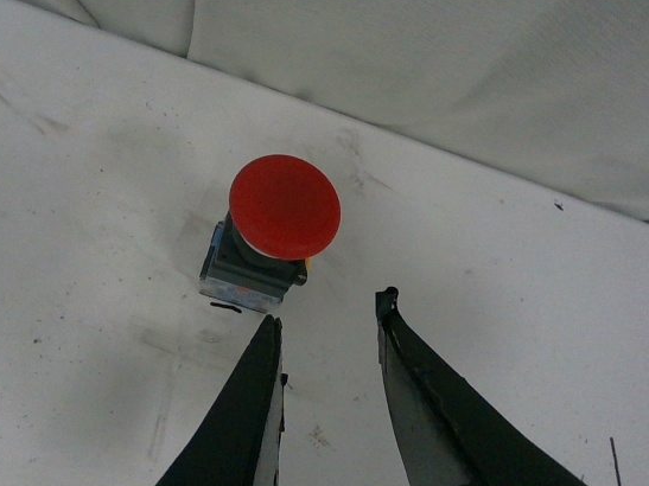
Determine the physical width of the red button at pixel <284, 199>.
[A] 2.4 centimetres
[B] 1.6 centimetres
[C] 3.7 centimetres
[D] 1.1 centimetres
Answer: [C] 3.7 centimetres
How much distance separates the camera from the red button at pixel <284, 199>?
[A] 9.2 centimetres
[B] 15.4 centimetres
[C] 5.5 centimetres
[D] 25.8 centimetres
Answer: [B] 15.4 centimetres
